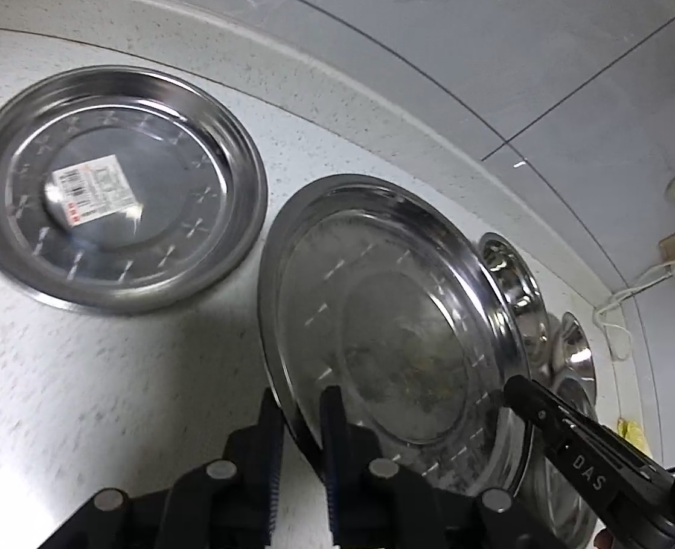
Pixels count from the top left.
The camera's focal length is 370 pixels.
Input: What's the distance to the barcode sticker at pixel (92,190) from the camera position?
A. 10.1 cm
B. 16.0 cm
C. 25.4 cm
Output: B
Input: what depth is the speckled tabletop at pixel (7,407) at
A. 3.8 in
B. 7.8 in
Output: A
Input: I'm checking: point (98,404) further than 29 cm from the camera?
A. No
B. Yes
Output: A
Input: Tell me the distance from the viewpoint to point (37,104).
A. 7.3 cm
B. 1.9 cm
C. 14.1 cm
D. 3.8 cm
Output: C
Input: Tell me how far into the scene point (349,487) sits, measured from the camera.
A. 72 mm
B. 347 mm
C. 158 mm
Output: A
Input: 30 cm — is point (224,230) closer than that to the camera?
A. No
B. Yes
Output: B
